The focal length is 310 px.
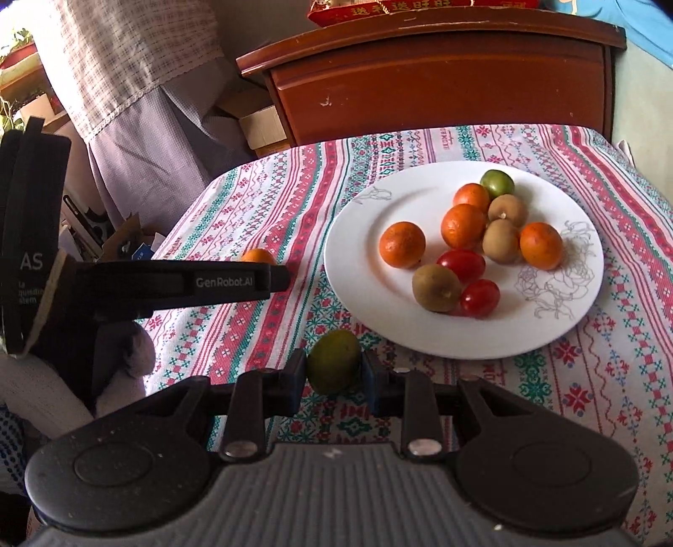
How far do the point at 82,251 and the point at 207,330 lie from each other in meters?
0.68

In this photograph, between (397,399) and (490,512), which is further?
(397,399)

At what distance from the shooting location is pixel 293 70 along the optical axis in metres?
0.32

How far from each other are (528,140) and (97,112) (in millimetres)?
713

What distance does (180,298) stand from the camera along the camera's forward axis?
0.377 feet

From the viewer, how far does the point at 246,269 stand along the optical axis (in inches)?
5.64

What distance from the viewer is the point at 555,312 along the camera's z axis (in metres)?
0.14

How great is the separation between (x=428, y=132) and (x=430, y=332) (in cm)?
27.3

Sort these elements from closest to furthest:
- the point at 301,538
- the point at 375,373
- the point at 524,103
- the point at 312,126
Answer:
the point at 301,538
the point at 375,373
the point at 524,103
the point at 312,126

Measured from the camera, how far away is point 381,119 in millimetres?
350

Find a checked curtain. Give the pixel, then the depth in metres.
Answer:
(133, 52), 0.356 metres

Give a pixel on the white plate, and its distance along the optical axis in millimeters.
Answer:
[559,306], 142 millimeters

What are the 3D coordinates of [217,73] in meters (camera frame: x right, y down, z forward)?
(-0.235, -0.426, 0.502)

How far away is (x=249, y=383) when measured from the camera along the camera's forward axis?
0.09 m

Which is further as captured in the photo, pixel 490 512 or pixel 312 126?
pixel 312 126

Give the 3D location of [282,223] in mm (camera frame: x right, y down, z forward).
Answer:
(-48, -57, 294)

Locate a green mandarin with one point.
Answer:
[334, 366]

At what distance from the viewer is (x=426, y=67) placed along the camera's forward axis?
0.28m

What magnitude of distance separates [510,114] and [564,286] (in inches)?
10.32

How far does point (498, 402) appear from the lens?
7.4 cm
